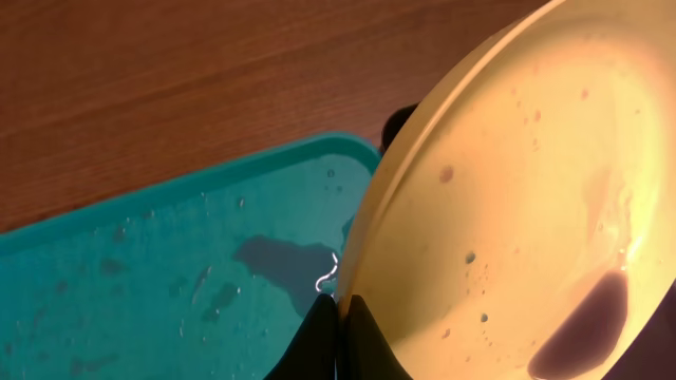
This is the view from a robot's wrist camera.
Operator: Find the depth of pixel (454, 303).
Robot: 0.109 m
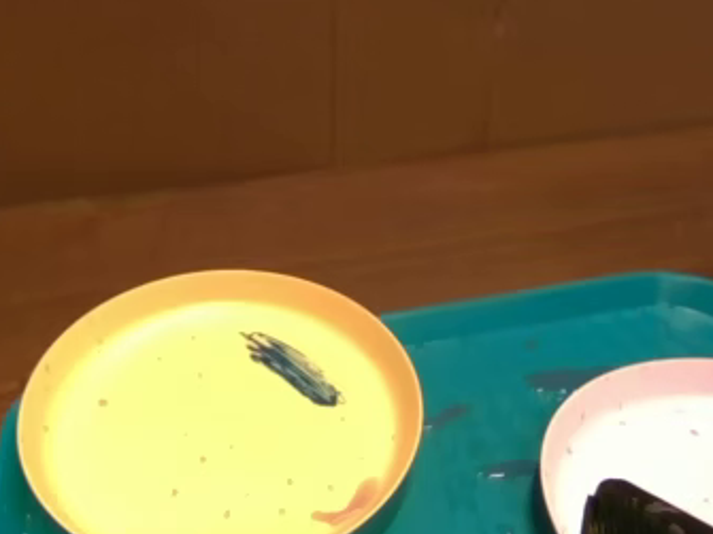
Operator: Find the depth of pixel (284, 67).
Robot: 0.574 m
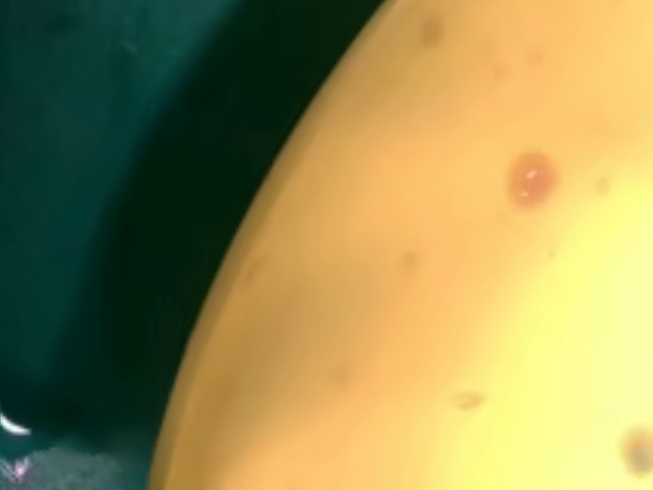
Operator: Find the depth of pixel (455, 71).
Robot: 0.099 m
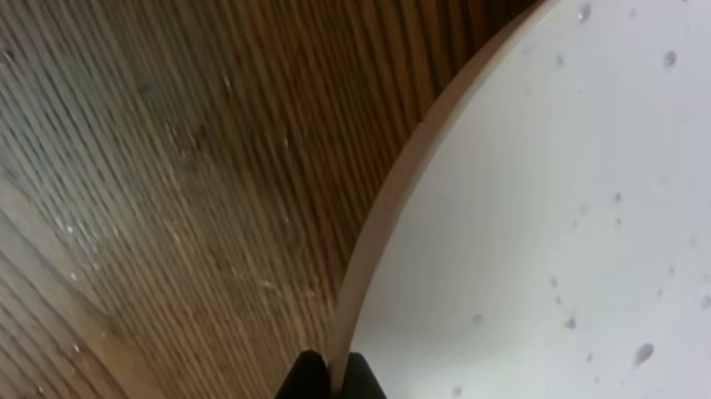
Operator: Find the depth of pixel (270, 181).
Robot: 0.169 m
